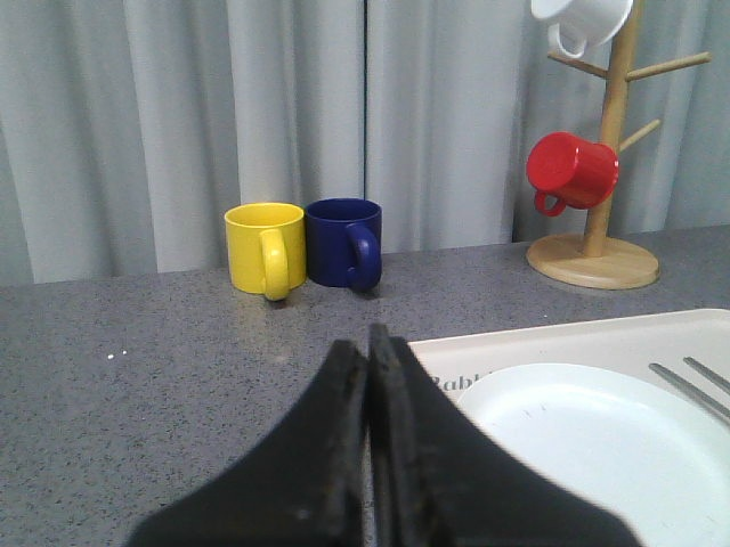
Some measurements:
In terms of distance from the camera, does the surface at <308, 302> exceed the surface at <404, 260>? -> no
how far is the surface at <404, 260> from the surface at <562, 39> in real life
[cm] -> ~30.8 cm
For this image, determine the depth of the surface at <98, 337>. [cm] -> ~54.0 cm
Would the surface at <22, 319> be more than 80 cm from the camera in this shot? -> no
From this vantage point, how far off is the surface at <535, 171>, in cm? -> ~60.9 cm
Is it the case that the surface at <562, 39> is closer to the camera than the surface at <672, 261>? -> yes
